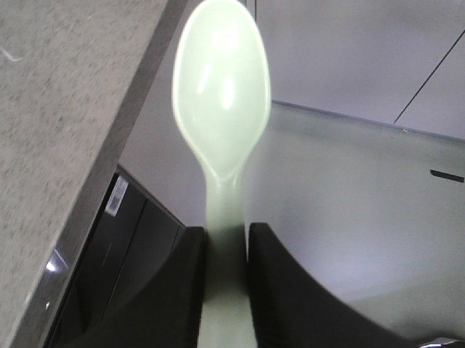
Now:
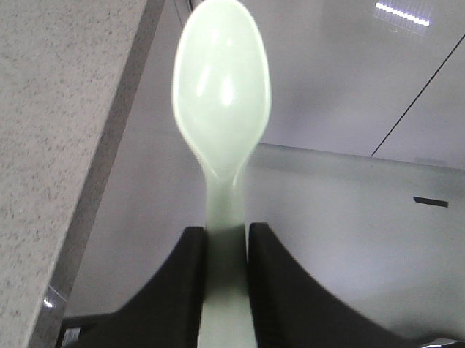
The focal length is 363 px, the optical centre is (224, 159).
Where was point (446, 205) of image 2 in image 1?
[462, 180]
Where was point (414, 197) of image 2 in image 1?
[431, 171]
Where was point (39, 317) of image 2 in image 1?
[112, 125]
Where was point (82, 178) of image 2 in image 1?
[152, 28]
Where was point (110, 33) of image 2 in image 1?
out of view
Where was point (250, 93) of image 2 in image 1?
moved
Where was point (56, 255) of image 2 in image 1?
[129, 82]
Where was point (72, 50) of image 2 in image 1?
out of view
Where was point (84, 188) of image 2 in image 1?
[153, 37]
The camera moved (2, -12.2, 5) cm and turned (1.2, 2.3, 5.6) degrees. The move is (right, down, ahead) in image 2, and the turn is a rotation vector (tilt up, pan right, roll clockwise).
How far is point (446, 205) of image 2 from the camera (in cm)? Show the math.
Same point in image 1: (462, 180)
Lens distortion: small
With the camera's turn undone = (462, 180) rotated by (-1.2, -2.3, -5.6) degrees = (443, 165)
Disparity in y = 165 − 205 = -40 px
Pixels from centre = 165 − 159 = 6 px
Depth = (focal length × move down − pixels from centre × move ahead) / disparity = (363 × (-12.2) − 6 × 5) / (-40) = (-4428.6 − 30) / (-40) = -4458.6 / (-40) = 111.5 cm
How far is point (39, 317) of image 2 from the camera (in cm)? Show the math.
Same point in image 1: (112, 125)
Lens distortion: small
With the camera's turn undone = (112, 125) rotated by (-1.2, -2.3, -5.6) degrees = (94, 144)
Disparity in y = 144 − 317 = -173 px
Pixels from centre = 144 − 159 = -15 px
Depth = (focal length × move down − pixels from centre × move ahead) / disparity = (363 × (-12.2) − (-15) × 5) / (-173) = (-4428.6 − (-75)) / (-173) = -4353.6 / (-173) = 25.2 cm
